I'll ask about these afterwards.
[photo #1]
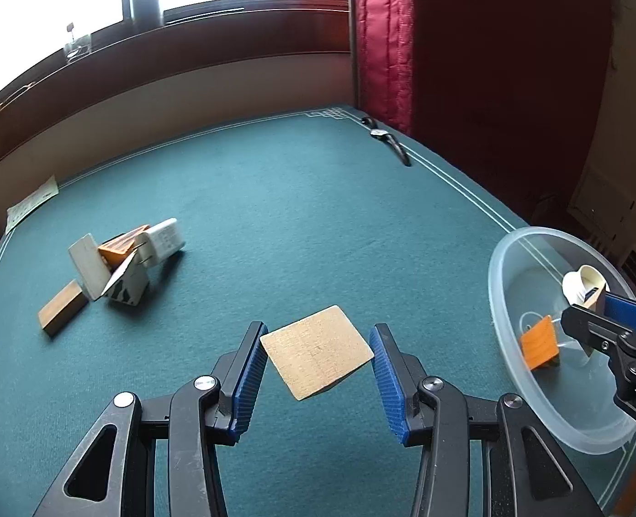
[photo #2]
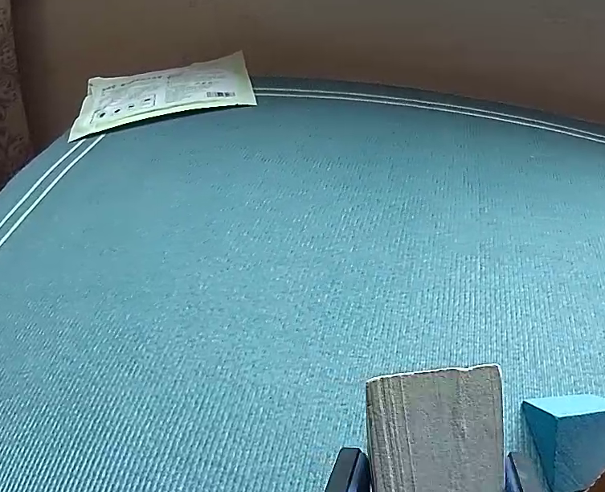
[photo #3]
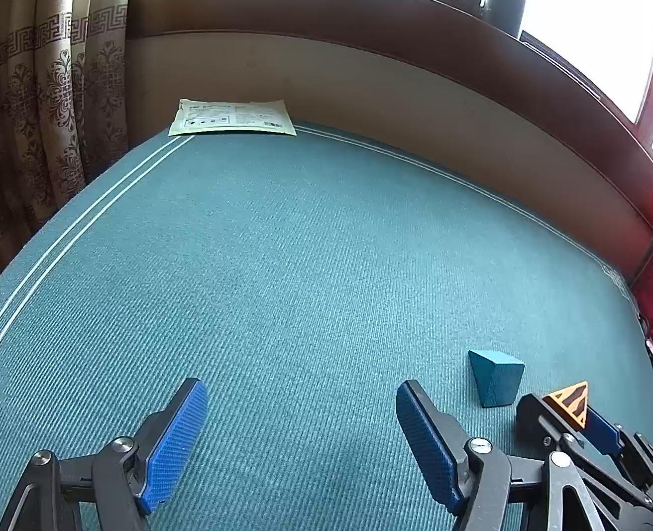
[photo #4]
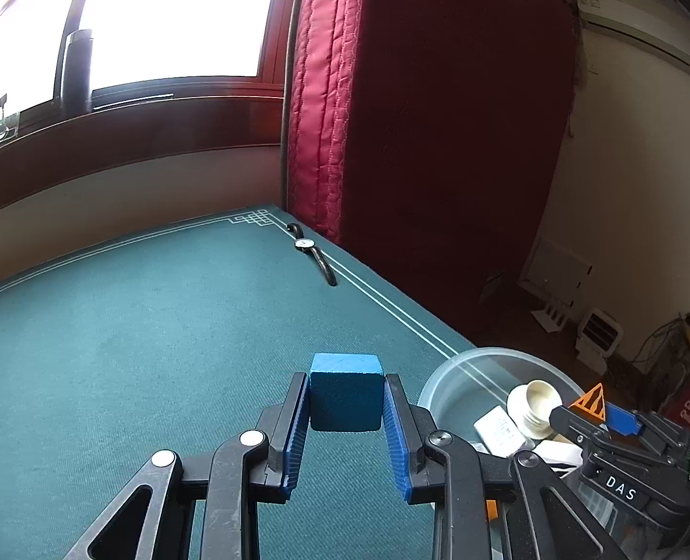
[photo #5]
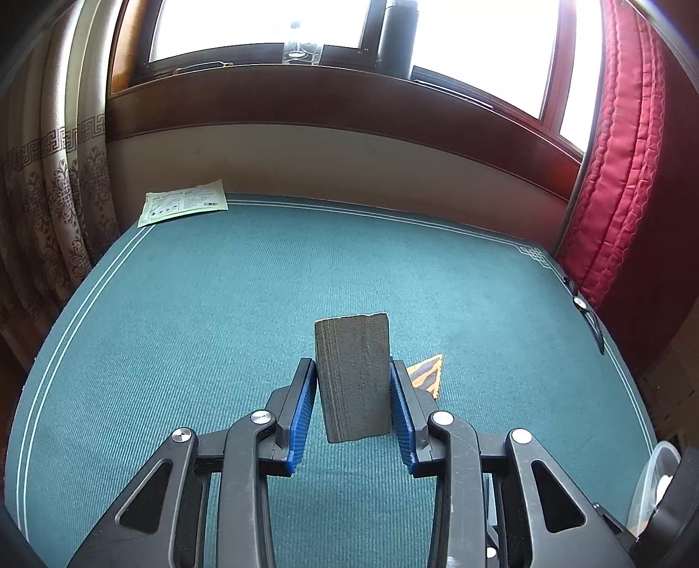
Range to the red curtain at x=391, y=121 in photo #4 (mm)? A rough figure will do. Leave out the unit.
425
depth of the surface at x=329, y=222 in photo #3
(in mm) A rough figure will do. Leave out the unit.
228
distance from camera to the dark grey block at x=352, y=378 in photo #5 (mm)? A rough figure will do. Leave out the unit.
104
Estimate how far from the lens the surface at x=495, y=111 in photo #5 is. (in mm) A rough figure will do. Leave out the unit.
396
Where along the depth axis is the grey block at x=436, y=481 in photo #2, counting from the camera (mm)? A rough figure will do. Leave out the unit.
93
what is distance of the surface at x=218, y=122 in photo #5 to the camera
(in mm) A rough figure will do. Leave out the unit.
360
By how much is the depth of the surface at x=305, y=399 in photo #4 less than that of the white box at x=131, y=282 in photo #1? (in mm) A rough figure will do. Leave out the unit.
90
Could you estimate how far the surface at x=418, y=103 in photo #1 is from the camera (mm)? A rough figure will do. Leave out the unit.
400
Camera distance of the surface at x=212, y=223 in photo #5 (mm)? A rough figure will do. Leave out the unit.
324
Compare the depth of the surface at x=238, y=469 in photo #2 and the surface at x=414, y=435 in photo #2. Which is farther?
surface at x=238, y=469 in photo #2
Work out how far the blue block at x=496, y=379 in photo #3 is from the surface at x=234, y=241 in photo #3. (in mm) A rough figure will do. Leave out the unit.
181
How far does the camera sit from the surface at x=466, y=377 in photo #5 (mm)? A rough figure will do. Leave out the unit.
215
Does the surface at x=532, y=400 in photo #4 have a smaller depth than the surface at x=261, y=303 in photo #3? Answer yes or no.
no
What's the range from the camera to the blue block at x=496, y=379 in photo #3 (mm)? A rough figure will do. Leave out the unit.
147
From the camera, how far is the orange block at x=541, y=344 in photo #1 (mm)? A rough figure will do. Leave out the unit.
142
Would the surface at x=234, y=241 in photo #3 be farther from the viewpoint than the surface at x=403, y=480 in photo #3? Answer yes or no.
yes
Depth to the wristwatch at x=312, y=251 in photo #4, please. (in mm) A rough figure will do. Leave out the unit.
449
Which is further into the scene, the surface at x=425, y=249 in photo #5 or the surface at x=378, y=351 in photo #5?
surface at x=425, y=249 in photo #5
